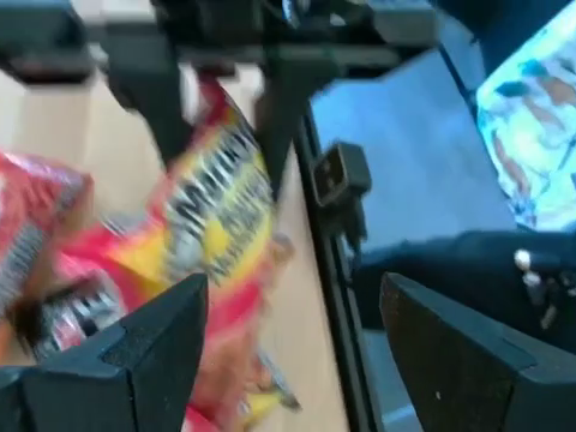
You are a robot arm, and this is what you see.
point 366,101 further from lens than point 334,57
Yes.

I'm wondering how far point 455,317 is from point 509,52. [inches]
Approx. 107.2 inches.

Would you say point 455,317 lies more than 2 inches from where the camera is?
Yes.

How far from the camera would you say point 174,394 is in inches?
Approx. 3.0 inches.

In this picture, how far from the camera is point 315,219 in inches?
Approx. 14.0 inches.

